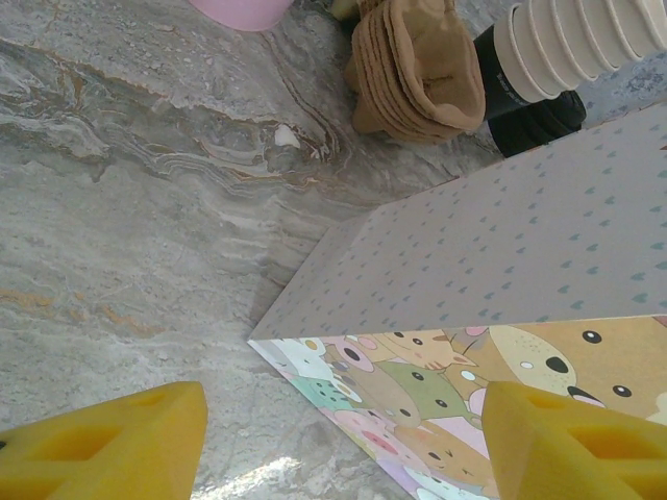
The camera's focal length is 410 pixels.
greater camera distance (the surface at (105,333), the surface at (292,174)): the surface at (292,174)
direct distance the surface at (170,44)–the surface at (292,174): 115 mm
the surface at (455,302) compared to the surface at (170,44), nearer: the surface at (455,302)
the surface at (305,221) distance from lens: 302 mm
direct distance the surface at (469,190)–the surface at (370,240): 68 mm
the surface at (370,240) z distance from camera: 254 mm
